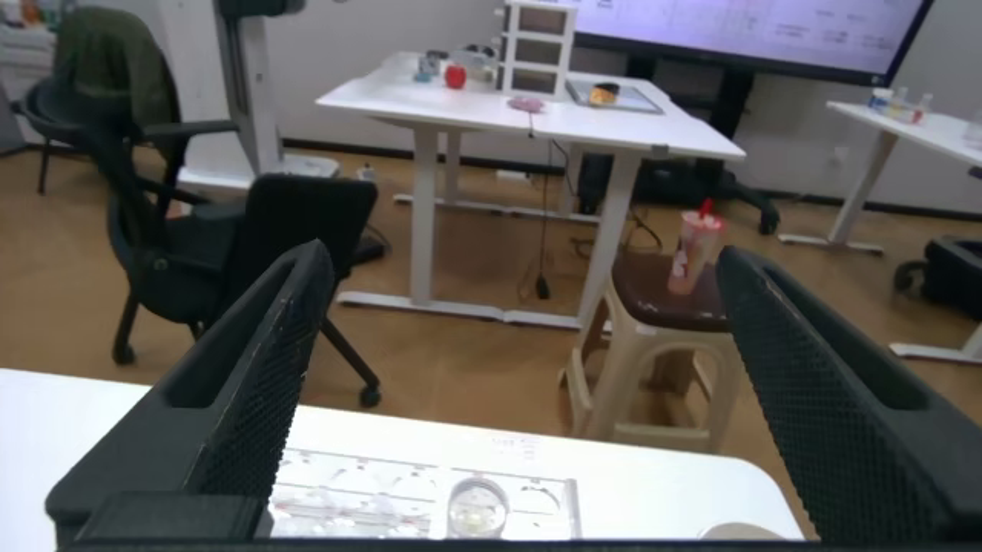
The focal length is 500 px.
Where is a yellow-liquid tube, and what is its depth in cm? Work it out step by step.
Pixel: (476, 503)
Opposite edges: (448, 508), (508, 508)
Size in pixels = 508 - 448 = 60 px
Actual size ≈ 3.5 cm
Depth = focal length × actual size / size in pixels = 500 × 3.5 / 60 = 29.2 cm
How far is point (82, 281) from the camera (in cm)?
174.5
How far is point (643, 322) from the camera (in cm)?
109.6
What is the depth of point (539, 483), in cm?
31.1
